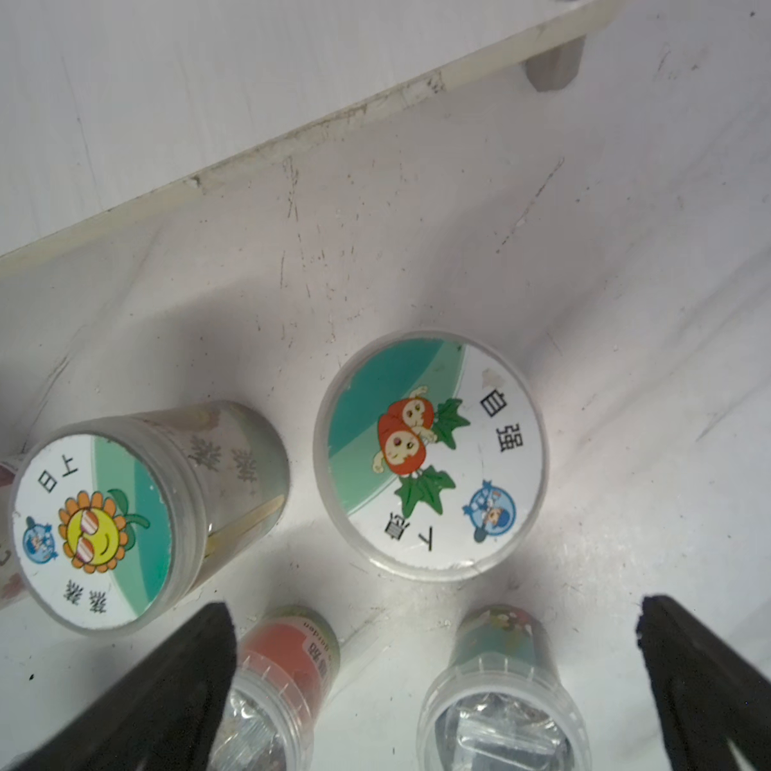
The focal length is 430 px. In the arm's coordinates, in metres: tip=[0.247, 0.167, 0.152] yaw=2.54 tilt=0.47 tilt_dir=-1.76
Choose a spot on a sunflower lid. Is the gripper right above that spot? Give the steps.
Sunflower lid: pixel (91, 518)
Going straight down, the gripper lands at: (467, 528)
Gap right in the image ~ -0.152 m
Gap up in the image ~ -0.008 m, after correcting for the viewing angle (in raw pixels, the point is above the landing spot)
Image right, in the arm's axes = (cos(yaw), sin(yaw)) = (cos(2.54), sin(2.54)) = (-0.824, 0.566)
Image up, in the arm's axes = (-sin(yaw), cos(yaw)) = (-0.566, -0.824)
Move = gap right * image right + gap up * image up = -0.152 * (-0.824, 0.566) + (-0.008) * (-0.566, -0.824) = (0.130, -0.079) m
New position = tip + move = (0.247, 0.167) + (0.130, -0.079) = (0.377, 0.088) m
Length of the move = sqrt(0.130**2 + (-0.079)**2) = 0.152 m
Lined up (within 0.02 m)? 0.152 >= 0.02, so no
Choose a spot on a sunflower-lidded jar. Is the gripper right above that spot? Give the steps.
Sunflower-lidded jar: pixel (147, 496)
Going straight down, the gripper lands at: (467, 528)
Gap right in the image ~ -0.126 m
Gap up in the image ~ 0.003 m
Image right, in the arm's axes = (cos(yaw), sin(yaw)) = (cos(2.54), sin(2.54)) = (-0.824, 0.566)
Image up, in the arm's axes = (-sin(yaw), cos(yaw)) = (-0.566, -0.824)
Move = gap right * image right + gap up * image up = -0.126 * (-0.824, 0.566) + 0.003 * (-0.566, -0.824) = (0.102, -0.074) m
New position = tip + move = (0.247, 0.167) + (0.102, -0.074) = (0.349, 0.093) m
Length of the move = sqrt(0.102**2 + (-0.074)**2) = 0.126 m
Lined up (within 0.02 m)? 0.126 >= 0.02, so no
